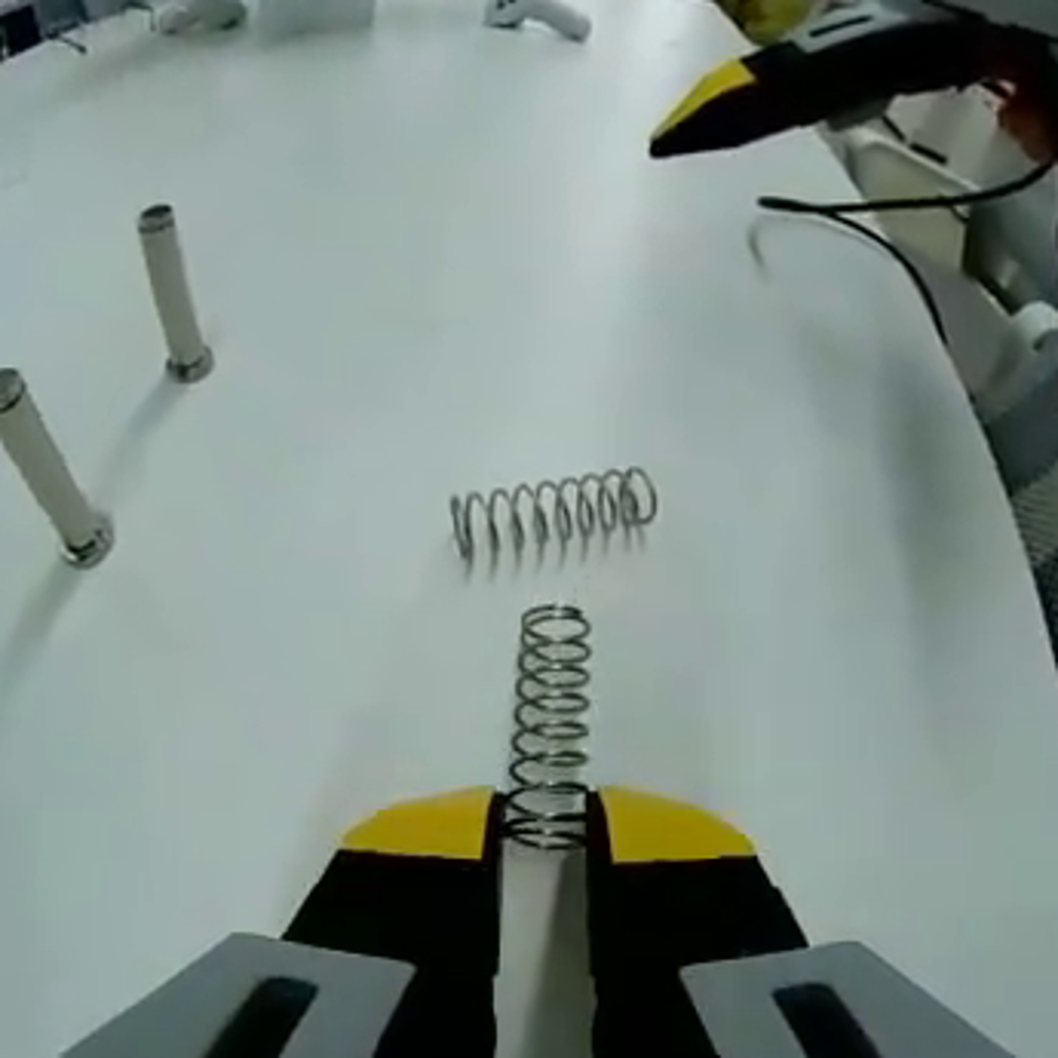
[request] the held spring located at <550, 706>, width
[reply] 1.7 centimeters
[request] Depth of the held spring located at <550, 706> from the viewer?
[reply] 14.0 centimeters
